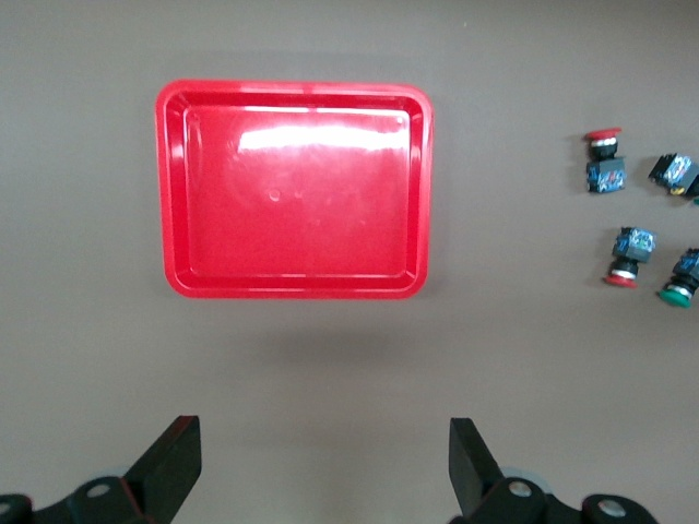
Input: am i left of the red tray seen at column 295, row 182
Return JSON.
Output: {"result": false}
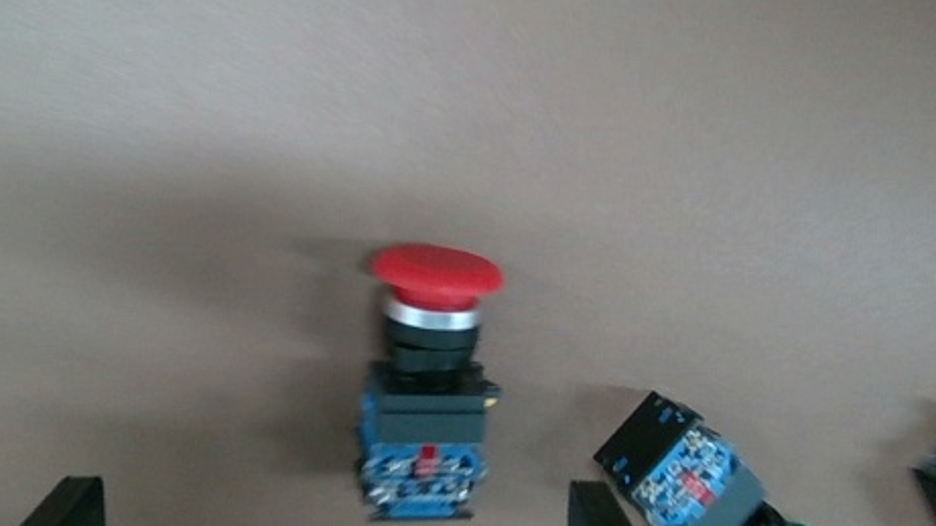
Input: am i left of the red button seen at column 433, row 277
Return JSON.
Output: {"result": true}
